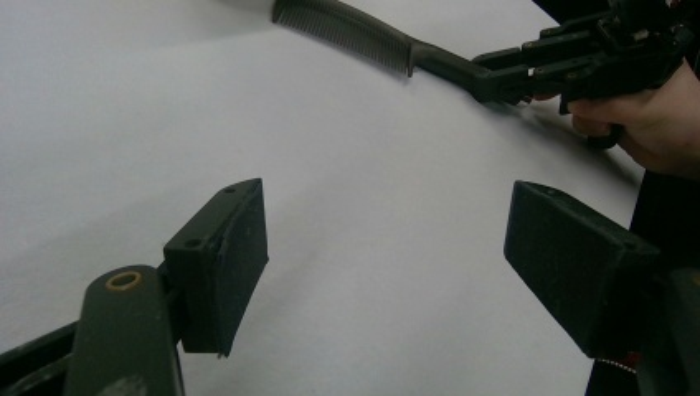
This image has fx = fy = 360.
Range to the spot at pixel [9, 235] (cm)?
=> 12.2
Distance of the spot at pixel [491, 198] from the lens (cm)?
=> 24.2
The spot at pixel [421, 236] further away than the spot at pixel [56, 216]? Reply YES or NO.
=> YES
